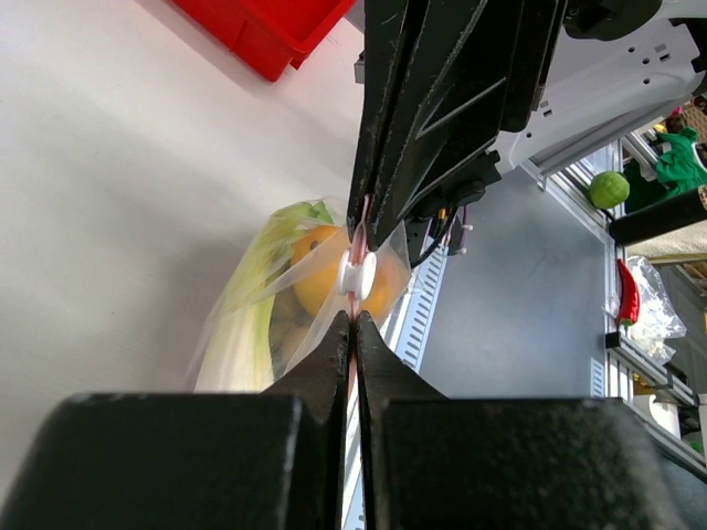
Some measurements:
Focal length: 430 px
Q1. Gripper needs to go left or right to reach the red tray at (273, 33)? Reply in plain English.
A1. Horizontally, the red tray at (273, 33) is offset from the gripper to the left.

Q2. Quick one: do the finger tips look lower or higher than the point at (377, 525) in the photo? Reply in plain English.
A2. The finger tips are higher in the photo.

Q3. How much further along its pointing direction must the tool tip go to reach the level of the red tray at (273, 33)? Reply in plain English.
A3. The along-axis distance from the fingertips to the red tray at (273, 33) works out to 40.5 cm.

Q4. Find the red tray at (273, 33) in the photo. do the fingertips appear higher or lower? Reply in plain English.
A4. The fingertips are lower in the photo.

